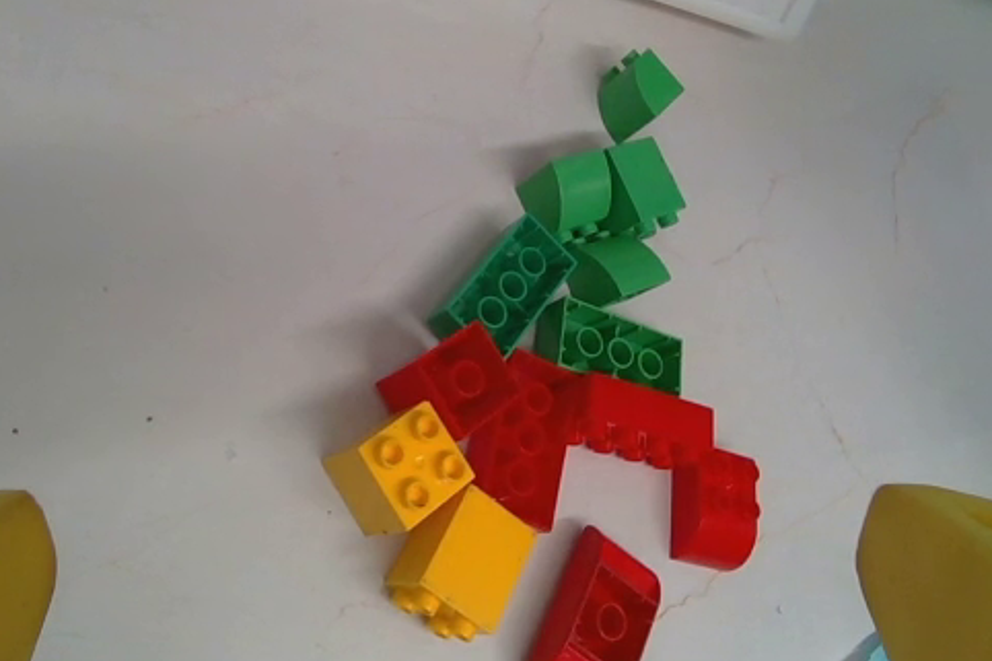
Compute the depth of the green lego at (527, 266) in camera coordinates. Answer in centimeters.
Estimated at 34.1 centimeters.
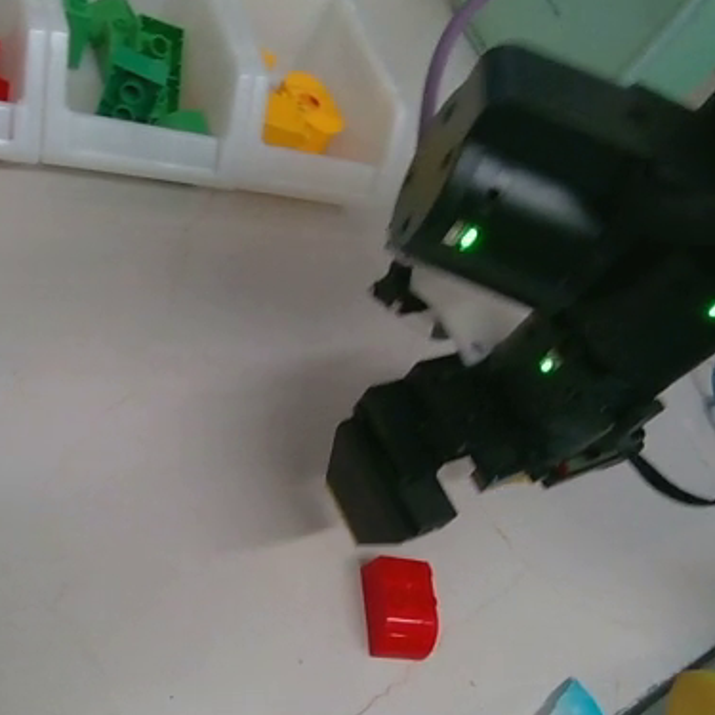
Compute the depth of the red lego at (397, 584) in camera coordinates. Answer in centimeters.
Estimated at 37.6 centimeters.
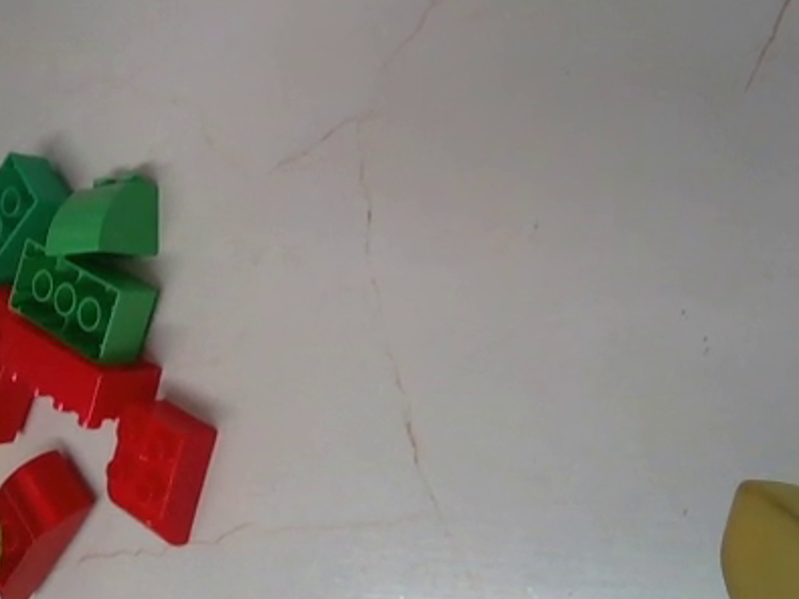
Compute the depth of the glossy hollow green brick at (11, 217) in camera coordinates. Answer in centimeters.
Estimated at 35.0 centimeters.
